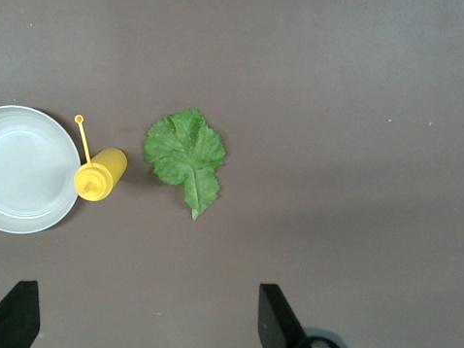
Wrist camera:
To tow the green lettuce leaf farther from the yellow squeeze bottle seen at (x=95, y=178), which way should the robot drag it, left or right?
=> Right.
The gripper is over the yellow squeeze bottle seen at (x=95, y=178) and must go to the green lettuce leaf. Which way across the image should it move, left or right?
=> Right.
